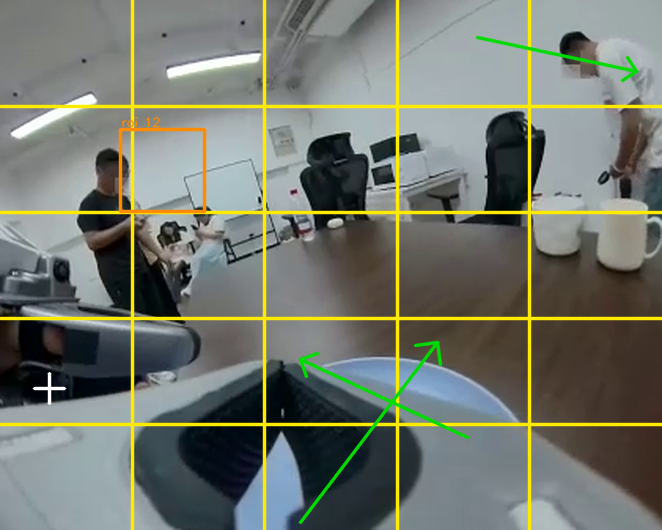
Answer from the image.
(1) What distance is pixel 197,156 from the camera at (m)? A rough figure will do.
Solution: 3.6 metres
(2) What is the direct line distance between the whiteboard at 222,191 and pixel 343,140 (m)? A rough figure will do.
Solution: 3.0 metres
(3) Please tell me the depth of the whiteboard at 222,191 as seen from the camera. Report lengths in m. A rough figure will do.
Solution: 3.7 metres
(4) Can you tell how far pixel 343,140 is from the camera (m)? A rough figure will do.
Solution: 1.5 metres
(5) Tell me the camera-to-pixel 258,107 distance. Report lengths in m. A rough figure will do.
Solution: 4.0 metres
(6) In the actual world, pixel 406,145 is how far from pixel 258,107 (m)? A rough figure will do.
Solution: 3.2 metres
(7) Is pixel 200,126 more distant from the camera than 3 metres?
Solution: Yes
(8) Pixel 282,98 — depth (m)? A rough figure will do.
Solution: 4.2 metres
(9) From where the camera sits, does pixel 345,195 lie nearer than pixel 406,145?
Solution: Yes
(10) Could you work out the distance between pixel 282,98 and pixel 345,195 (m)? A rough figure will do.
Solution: 4.1 metres
